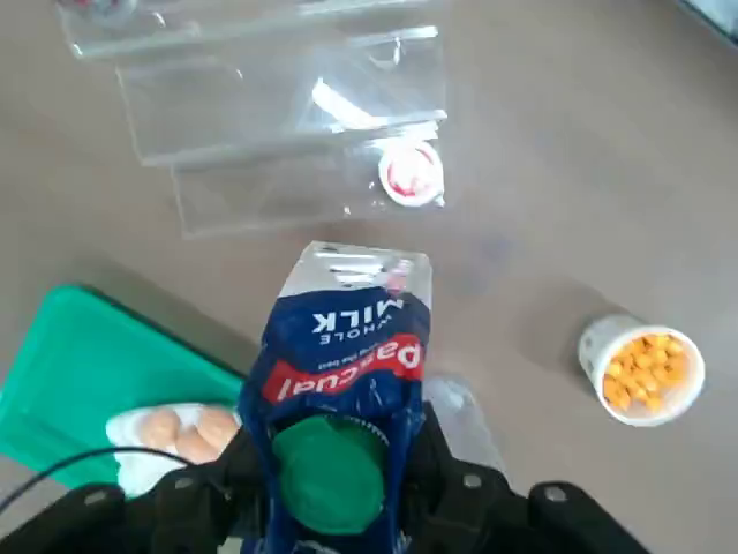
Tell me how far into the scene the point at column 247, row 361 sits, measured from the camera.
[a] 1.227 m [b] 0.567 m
[b]
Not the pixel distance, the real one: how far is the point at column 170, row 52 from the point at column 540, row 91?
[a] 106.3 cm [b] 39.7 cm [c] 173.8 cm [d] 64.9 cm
[b]
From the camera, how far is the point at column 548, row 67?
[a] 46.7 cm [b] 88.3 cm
[a]
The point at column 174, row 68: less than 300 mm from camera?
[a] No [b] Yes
[a]
